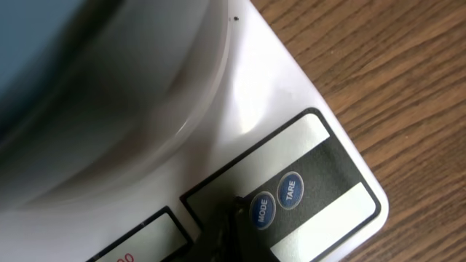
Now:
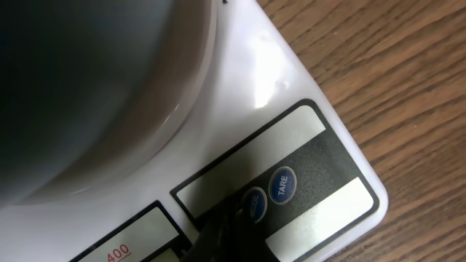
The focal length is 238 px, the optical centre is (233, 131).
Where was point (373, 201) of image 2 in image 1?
[375, 206]
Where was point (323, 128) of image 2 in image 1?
[327, 135]
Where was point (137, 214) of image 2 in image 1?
[145, 221]
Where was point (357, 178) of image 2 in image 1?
[360, 183]
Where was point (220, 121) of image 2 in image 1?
[231, 128]
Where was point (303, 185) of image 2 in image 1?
[310, 190]
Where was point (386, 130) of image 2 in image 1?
[381, 140]
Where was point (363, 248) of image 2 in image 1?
[366, 256]
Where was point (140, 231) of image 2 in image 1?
[147, 239]
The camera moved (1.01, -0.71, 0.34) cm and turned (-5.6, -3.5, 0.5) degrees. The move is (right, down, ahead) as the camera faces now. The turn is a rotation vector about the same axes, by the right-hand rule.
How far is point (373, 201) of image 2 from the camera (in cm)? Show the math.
In image 1: (375, 206)
Lens distortion: small
With the camera's turn undone = (375, 206) rotated by (5.6, 3.5, -0.5) degrees = (392, 182)
Parallax in x = 392 - 373 = 19 px
Pixels from centre = 392 - 233 = 159 px
Depth = (focal length × move right - pixels from centre × move ahead) / parallax = (238 × 1.01 - 159 × 0.34) / 19 = (240.38 - 54.06) / 19 = 186.32 / 19 = 9.8 cm
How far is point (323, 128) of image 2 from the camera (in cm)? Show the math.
In image 1: (327, 135)
Lens distortion: small
With the camera's turn undone = (327, 135) rotated by (5.6, 3.5, -0.5) degrees = (345, 111)
Parallax in x = 345 - 323 = 22 px
Pixels from centre = 345 - 233 = 112 px
Depth = (focal length × move right - pixels from centre × move ahead) / parallax = (238 × 1.01 - 112 × 0.34) / 22 = (240.38 - 38.08) / 22 = 202.3 / 22 = 9.2 cm
